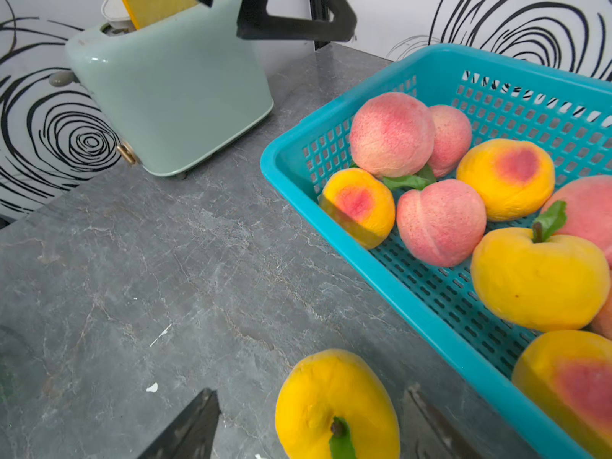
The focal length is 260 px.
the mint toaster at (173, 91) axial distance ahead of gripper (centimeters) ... 29.5
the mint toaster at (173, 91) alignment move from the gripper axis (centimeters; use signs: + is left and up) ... +17.3, +8.8
